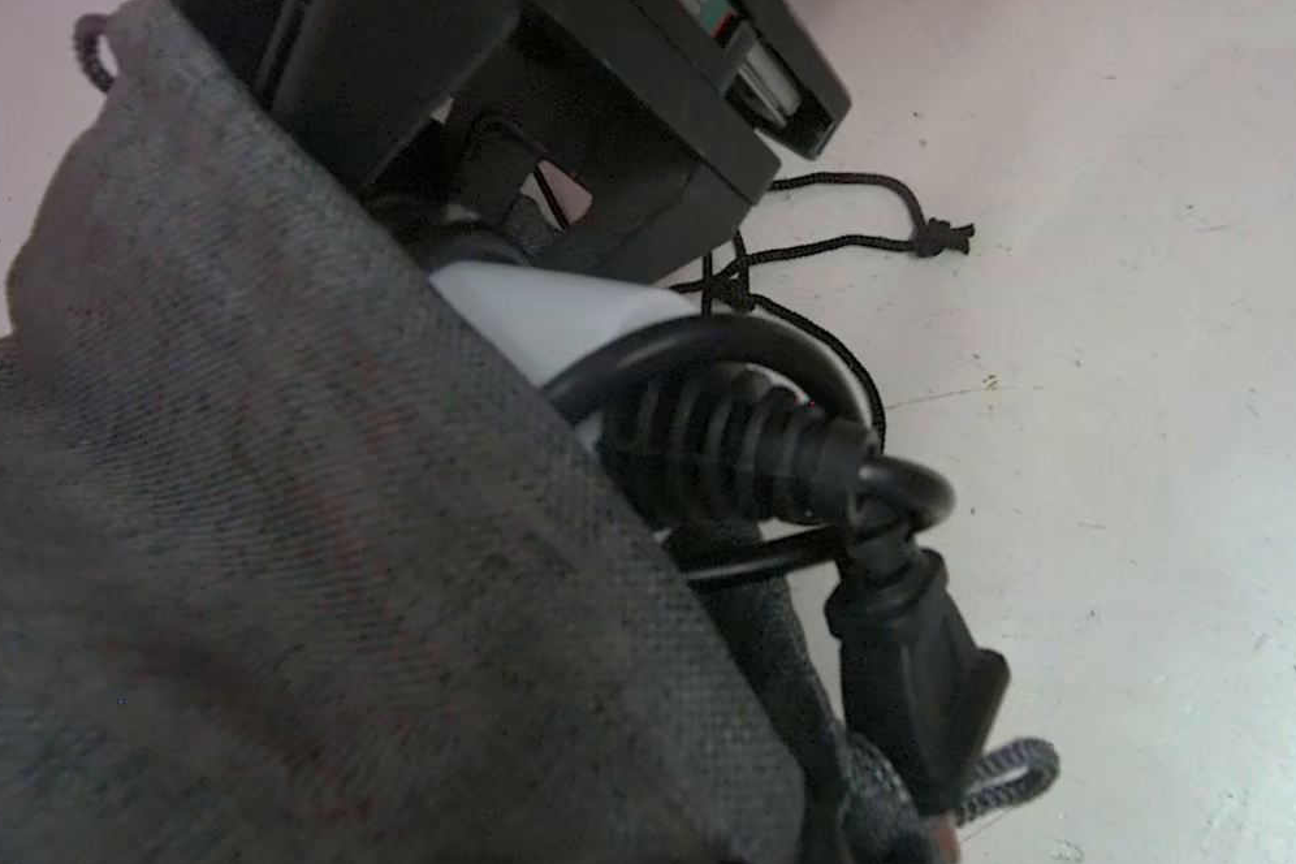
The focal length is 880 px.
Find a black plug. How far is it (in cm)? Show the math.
Position in the image: (924, 687)
Endpoints: (842, 557), (972, 766)
Size in pixels = sqrt((972 - 842)^2 + (766 - 557)^2) = 246 px
Real size: about 3.1 cm
Depth = focal length * real size / size in pixels = 880 * 3.1 / 246 = 11.1 cm
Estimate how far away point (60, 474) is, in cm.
11.0
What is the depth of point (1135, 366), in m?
0.24
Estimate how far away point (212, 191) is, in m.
0.10
